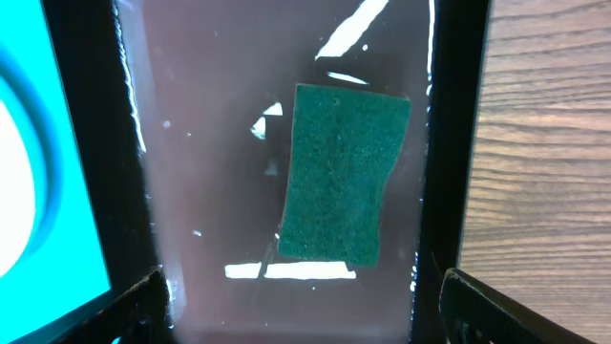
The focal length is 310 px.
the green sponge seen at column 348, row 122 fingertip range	8.1 centimeters
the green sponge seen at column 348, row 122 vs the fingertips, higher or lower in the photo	higher
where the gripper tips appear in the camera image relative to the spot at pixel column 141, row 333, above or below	above
